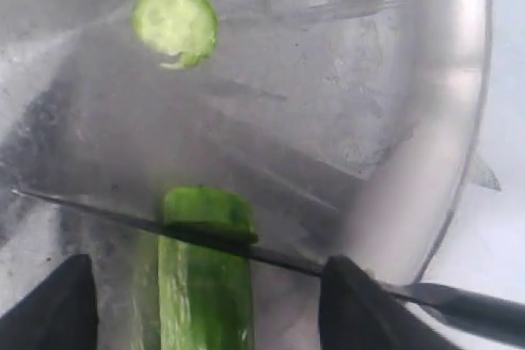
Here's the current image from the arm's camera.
> Side of the round steel plate at column 396, row 81 with respect to the end effector: left or right? Tell me briefly.
Confirmed: right.
> What is the projected distance from the fingertips to the round steel plate at column 396, row 81 along the approach direction (inches)? Tell me briefly.
Roughly 3.0 inches ahead of the tips.
> to point at the slender green vegetable at column 205, row 327 how must the gripper move in left right and up down
[inches] Answer in a sentence.
Correction is 0.0 inches to the left and 0.3 inches down.
